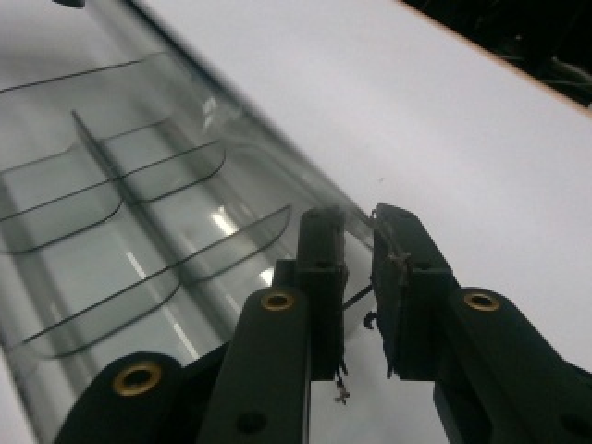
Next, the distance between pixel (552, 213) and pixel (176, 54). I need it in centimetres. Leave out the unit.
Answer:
29.7
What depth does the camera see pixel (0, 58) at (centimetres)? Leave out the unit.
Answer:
28.3
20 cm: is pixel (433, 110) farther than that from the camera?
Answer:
Yes.
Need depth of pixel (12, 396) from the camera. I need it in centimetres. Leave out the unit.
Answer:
15.3
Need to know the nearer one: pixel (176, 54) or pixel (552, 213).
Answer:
pixel (552, 213)
